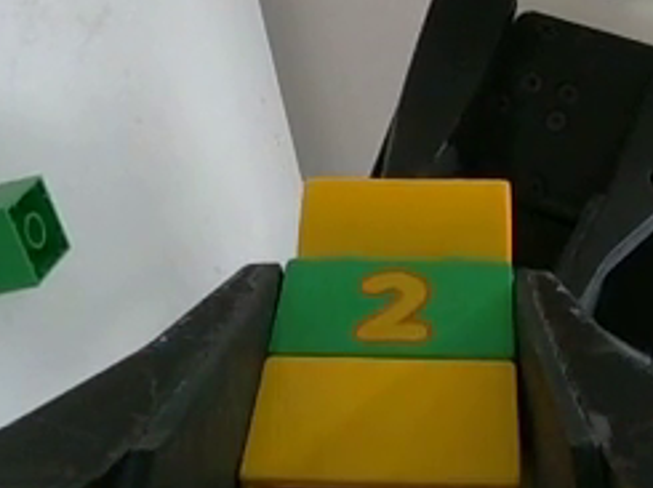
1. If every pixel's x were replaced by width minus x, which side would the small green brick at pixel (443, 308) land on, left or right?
Left
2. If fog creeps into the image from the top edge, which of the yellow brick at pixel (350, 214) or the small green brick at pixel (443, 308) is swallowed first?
The yellow brick
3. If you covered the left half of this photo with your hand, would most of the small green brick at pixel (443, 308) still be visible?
Yes
